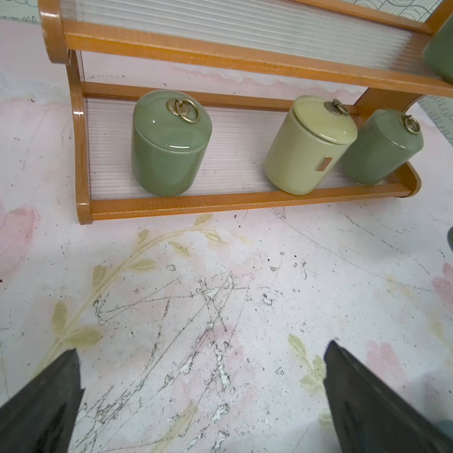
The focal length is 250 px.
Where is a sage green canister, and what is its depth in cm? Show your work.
Position in the image: (173, 123)
Edges: (131, 141), (206, 145)
Size in the image = sqrt((206 - 131)^2 + (145 - 141)^2) = 75 px
True size: about 6.9 cm
Distance from the camera = focal length * true size / size in the image = 250 * 6.9 / 75 = 23.0 cm
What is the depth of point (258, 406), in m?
0.232
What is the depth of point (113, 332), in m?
0.229
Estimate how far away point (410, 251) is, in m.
0.379
